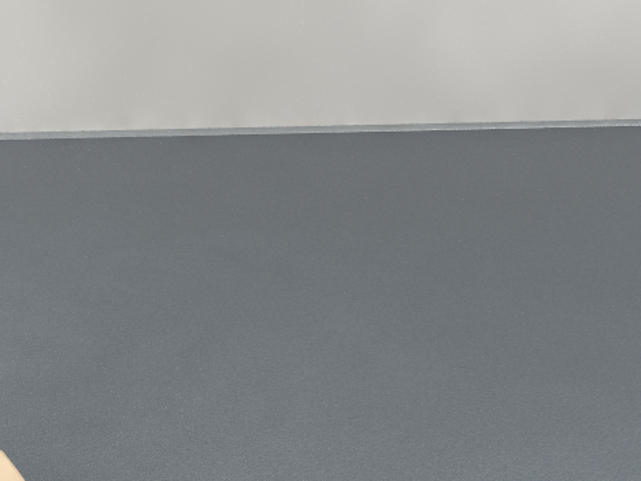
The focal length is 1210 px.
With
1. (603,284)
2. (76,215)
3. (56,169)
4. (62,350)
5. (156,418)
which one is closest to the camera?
(156,418)

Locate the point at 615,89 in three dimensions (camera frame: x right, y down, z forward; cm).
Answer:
(171, -87, 706)

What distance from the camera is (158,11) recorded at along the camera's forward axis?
6422 millimetres

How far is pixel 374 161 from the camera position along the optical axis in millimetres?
6507

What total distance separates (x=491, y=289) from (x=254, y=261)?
1053 millimetres

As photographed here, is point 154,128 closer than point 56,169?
No

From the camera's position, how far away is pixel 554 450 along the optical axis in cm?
422

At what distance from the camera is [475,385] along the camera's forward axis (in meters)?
4.57

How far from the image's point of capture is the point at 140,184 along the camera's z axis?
611 centimetres

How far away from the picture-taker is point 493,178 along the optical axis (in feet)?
20.8

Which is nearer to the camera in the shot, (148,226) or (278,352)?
(278,352)

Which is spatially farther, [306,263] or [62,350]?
[306,263]

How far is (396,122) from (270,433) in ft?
10.1

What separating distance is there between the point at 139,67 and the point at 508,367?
9.47 feet

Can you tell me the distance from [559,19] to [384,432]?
337 cm

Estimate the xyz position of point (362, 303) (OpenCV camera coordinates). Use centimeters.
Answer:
(18, 27, 510)

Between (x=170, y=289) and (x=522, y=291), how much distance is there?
151cm

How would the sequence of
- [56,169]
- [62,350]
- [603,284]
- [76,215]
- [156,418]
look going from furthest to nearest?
[56,169], [76,215], [603,284], [62,350], [156,418]

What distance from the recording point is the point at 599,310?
5.13m

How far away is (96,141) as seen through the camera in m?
6.59

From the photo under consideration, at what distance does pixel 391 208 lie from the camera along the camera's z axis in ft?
19.6

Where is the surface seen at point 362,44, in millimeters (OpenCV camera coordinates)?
(229, -1074, 6687)

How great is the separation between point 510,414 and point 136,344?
146 cm
